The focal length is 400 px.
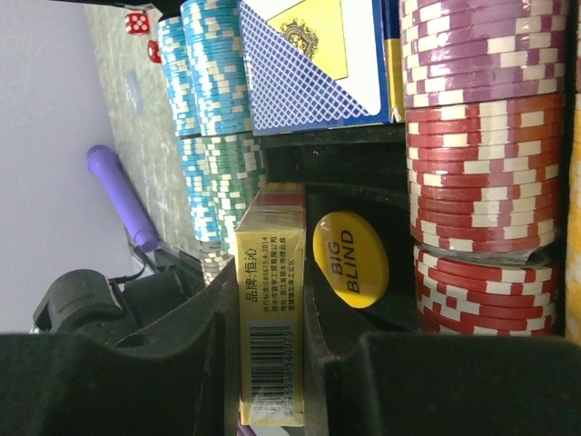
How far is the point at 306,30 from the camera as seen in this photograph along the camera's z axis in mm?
150

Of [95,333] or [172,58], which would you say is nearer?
[172,58]

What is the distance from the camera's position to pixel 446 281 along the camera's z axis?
108mm

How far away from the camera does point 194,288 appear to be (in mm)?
424

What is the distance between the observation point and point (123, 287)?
433 mm

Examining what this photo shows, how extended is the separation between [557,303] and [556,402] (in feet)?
0.296

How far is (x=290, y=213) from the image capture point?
135 millimetres

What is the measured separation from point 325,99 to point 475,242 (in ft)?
0.262

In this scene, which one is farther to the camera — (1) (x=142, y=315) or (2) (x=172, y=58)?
(1) (x=142, y=315)

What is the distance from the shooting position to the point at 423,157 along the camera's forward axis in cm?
10.4

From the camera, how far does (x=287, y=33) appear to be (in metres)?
0.159

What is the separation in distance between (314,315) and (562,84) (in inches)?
3.14

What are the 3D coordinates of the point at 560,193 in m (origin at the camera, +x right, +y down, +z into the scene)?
(0.067, -0.006, 0.097)

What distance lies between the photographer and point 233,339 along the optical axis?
0.112 meters

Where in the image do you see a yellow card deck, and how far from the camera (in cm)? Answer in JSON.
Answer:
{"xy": [270, 253], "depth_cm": 11.2}

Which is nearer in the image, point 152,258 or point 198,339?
point 198,339

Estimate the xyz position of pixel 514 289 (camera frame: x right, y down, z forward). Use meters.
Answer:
(0.057, 0.018, 0.100)

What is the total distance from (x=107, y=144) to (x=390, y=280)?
1.975 feet
